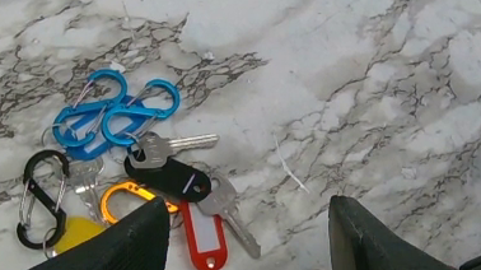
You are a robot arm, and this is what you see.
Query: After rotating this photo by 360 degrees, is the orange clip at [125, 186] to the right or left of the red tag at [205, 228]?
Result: left
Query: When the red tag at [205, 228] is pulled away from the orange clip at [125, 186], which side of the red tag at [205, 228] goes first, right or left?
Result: right
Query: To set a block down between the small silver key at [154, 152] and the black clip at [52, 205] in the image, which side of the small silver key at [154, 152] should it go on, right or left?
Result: left
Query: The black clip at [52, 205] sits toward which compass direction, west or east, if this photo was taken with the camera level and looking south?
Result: east
